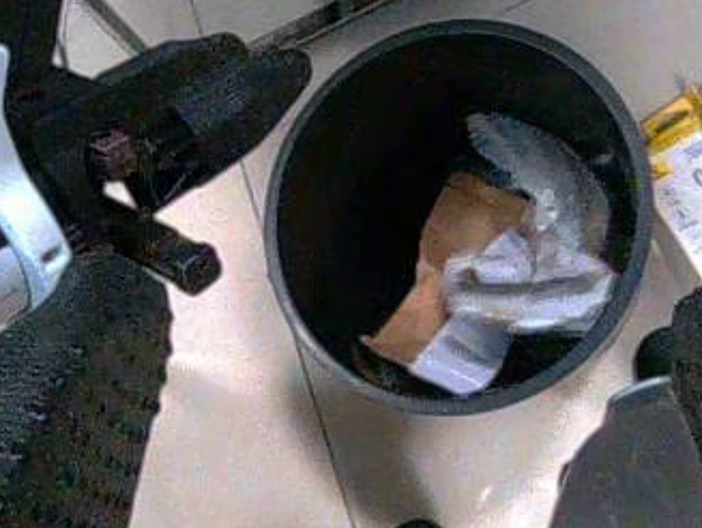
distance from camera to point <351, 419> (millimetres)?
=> 812 millimetres
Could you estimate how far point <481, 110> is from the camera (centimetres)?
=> 66 centimetres
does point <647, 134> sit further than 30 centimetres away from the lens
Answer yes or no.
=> yes
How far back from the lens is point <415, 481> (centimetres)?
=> 78 centimetres
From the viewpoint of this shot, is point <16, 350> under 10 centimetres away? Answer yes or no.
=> yes
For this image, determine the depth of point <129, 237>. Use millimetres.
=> 233 millimetres
